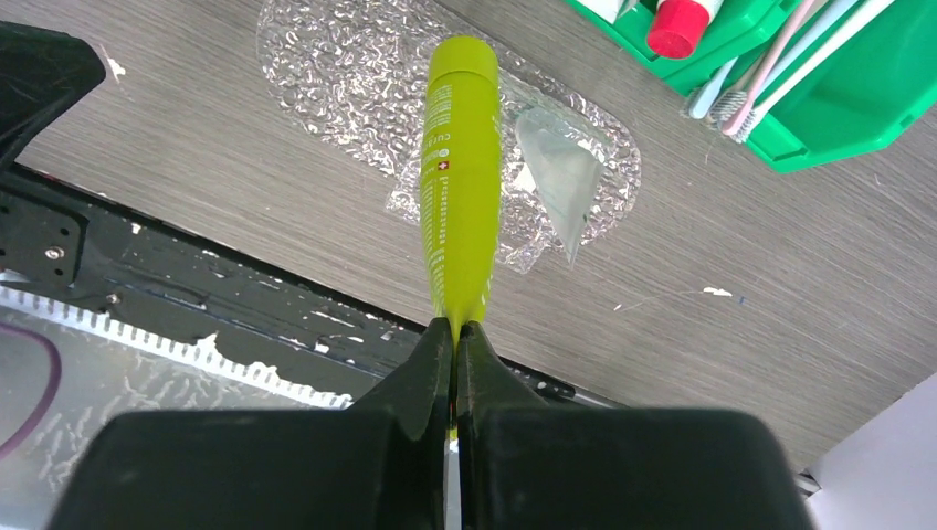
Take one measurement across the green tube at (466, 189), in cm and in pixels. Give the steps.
Actual size ≈ 2.6 cm
Edges: (422, 188), (500, 190)
Apparent size = √((500 − 422)² + (190 − 188)²) = 78 px
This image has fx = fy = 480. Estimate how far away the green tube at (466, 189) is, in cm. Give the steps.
Distance = focal length × actual size / apparent size = 480 × 2.6 / 78 = 16.0 cm
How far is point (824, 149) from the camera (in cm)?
30.6
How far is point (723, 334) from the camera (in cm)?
45.4
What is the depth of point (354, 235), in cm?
38.5
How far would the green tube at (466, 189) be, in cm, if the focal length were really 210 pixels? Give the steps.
Distance = focal length × actual size / apparent size = 210 × 2.6 / 78 = 7.0 cm
